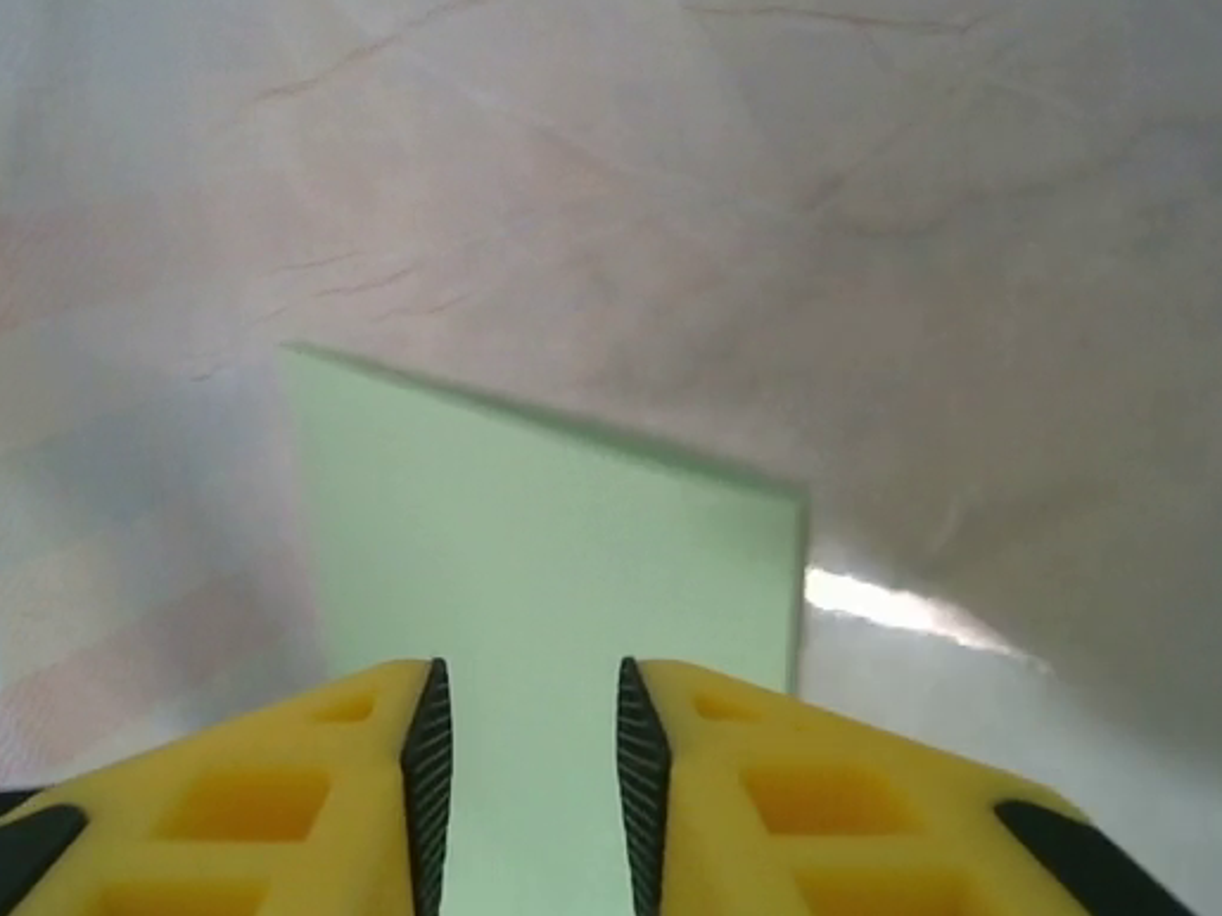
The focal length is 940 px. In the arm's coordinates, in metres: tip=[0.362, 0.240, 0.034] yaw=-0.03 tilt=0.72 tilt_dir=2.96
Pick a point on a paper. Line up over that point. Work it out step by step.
Paper: pixel (525, 546)
Going straight down, the gripper lands at: (691, 576)
Gap right in the picture ≈ -0.027 m
Gap up in the picture ≈ -0.008 m, ignoring height (the point only appears above the landing spot because of the viewpoint)
Picture right, in the arm's axes = (cos(yaw), sin(yaw)) = (cos(-0.03), sin(-0.03)) = (1.000, -0.030)
Picture up, in the arm's axes = (-sin(yaw), cos(yaw)) = (0.030, 1.000)
Move = gap right × picture right + gap up × picture up = -0.027 × (1.000, -0.030) + (-0.008) × (0.030, 1.000) = (-0.027, -0.007) m
Goal = tip + move = (0.362, 0.240) + (-0.027, -0.007) = (0.335, 0.233) m
Length of the move = √((-0.027)² + (-0.007)²) = 0.028 m
Already lined up (within 0.02 m)? 0.028 ≥ 0.02, so no
